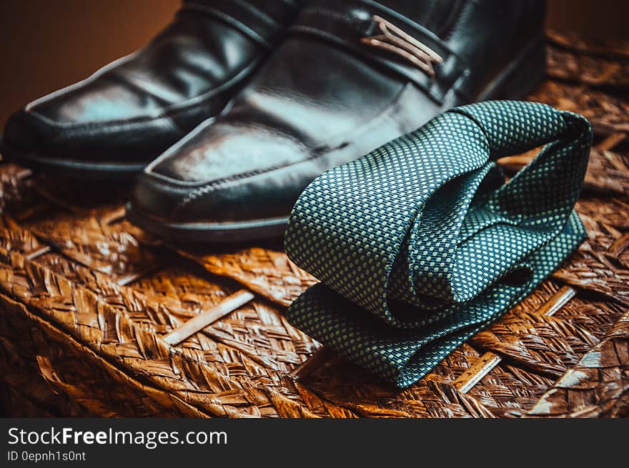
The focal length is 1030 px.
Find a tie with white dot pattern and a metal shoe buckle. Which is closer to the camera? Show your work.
Tie with white dot pattern: at (437, 234), depth ≈ 52.1 cm
Metal shoe buckle: at (403, 46), depth ≈ 66.8 cm
Comparison: 52.1 < 66.8
Answer: tie with white dot pattern
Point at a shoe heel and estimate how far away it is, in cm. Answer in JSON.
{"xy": [519, 74], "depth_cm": 73.7}
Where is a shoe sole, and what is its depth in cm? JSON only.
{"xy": [208, 228], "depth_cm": 61.8}
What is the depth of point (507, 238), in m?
0.552
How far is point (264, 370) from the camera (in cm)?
54.8
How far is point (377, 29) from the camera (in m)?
0.671
